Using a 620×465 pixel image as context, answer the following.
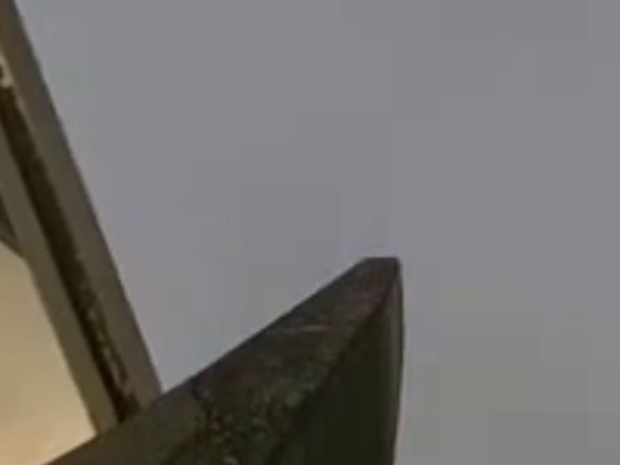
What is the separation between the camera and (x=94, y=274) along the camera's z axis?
235 mm

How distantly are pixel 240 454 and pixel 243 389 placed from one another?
1.0cm

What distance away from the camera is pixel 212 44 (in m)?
0.215

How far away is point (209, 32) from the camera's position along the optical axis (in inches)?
8.45

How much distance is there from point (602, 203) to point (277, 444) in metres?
0.150

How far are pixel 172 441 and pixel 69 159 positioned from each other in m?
0.170

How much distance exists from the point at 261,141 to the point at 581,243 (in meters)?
0.071

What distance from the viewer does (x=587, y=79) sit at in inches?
7.94

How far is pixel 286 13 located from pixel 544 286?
7.9cm

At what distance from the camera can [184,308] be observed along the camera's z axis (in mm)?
228

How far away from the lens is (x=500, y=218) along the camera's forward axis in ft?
0.687

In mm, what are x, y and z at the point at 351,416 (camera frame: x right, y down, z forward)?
(4, 16, 89)

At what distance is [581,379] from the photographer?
21.0 cm

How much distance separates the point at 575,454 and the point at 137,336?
98 mm

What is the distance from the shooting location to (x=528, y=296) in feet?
0.690

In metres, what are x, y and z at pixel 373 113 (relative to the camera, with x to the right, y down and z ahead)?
(0.014, -0.025, 0.211)

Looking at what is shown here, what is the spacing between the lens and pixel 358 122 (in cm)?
21.2

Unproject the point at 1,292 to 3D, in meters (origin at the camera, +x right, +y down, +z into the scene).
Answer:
(-0.294, 0.056, 1.066)
